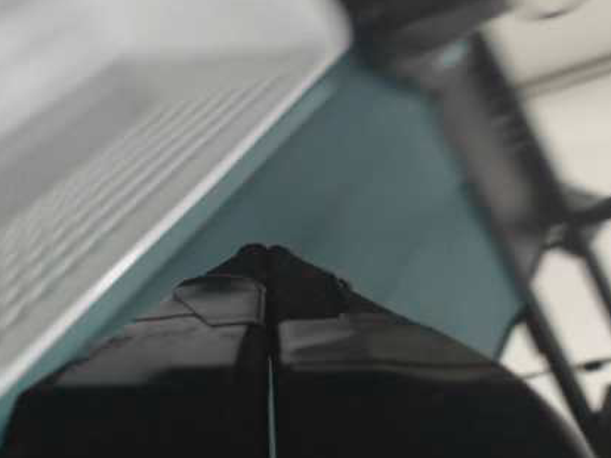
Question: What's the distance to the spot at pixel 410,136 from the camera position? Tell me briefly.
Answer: The z-distance from the camera to the spot at pixel 410,136 is 0.788 metres.

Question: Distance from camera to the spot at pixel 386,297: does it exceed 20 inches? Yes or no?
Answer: yes

